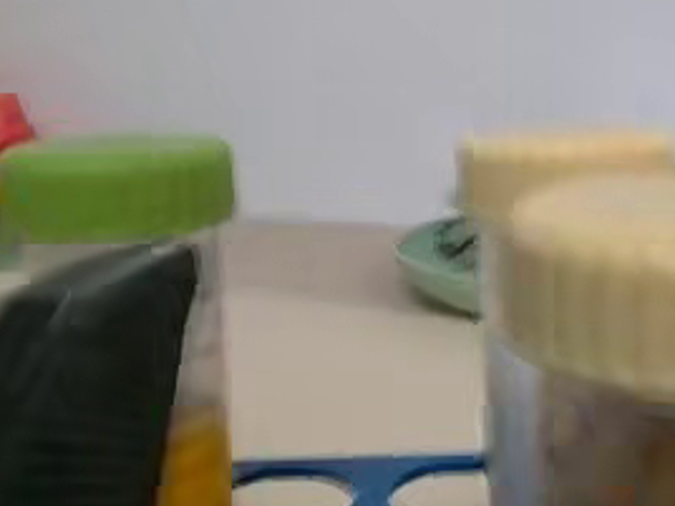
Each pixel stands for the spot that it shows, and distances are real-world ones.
From pixel (182,283) to pixel (625,303) it is 41 mm.
The camera depth at pixel (512,270) is 89 mm.
The camera sees pixel (656,424) at a depth of 81 mm.
